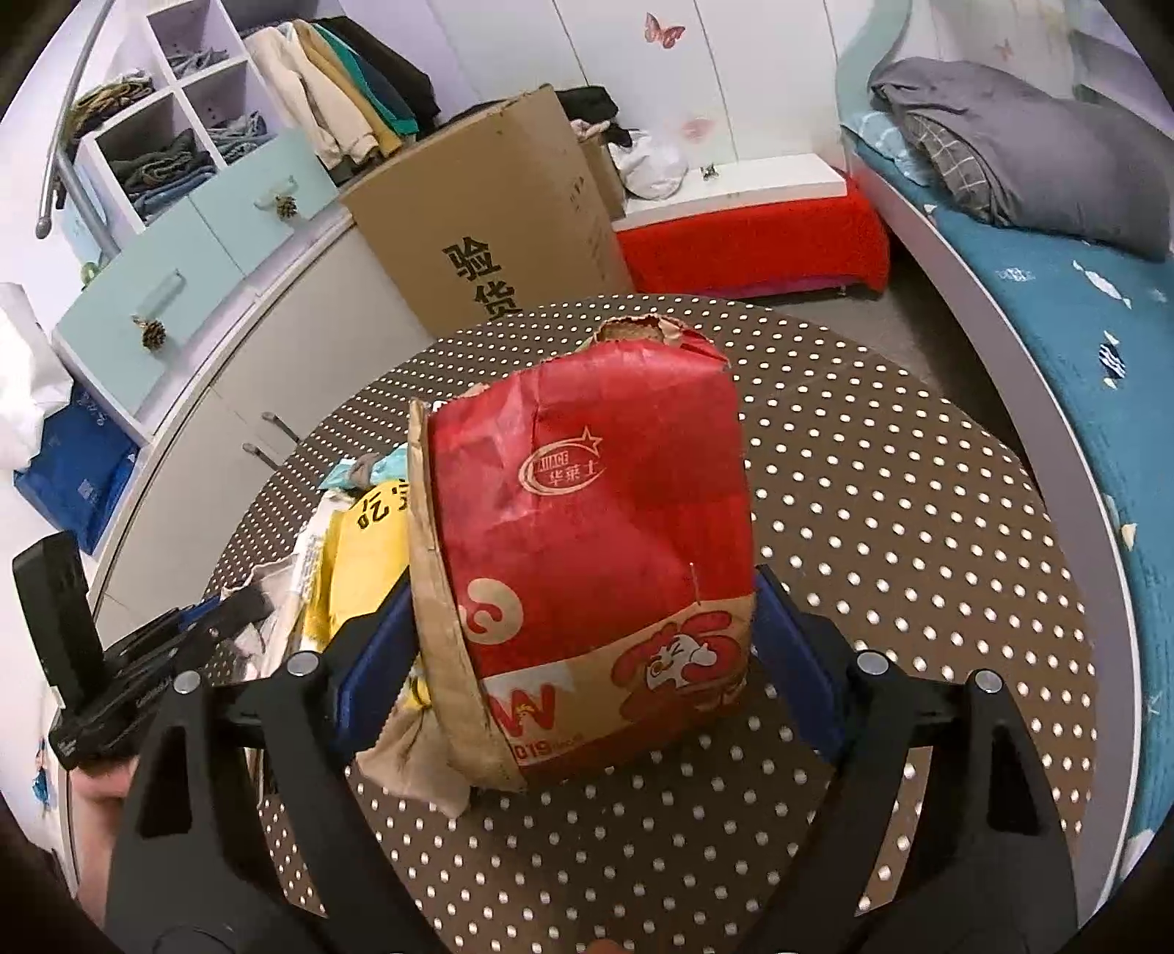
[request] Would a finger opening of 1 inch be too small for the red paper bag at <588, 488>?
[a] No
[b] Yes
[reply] [b]
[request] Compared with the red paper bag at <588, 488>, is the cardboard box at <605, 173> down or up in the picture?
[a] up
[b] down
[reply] [a]
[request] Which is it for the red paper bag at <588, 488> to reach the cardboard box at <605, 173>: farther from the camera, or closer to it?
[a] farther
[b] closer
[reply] [a]
